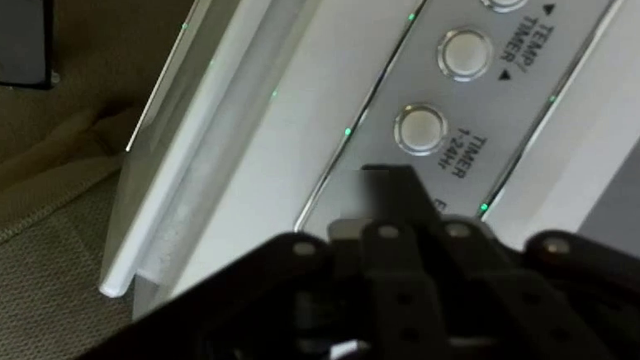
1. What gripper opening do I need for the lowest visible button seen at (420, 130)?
1.5 cm
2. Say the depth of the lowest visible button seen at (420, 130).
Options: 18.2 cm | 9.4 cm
18.2 cm
